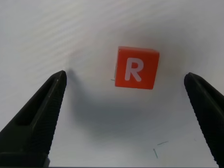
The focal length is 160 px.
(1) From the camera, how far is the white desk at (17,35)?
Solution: 12.1 centimetres
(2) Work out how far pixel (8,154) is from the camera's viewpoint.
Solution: 6.0 centimetres
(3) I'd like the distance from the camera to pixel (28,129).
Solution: 7.2 centimetres
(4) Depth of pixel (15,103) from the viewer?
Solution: 14.2 centimetres
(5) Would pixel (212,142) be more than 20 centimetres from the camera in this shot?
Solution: nope
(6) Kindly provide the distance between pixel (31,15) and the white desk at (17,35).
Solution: 1.9 centimetres
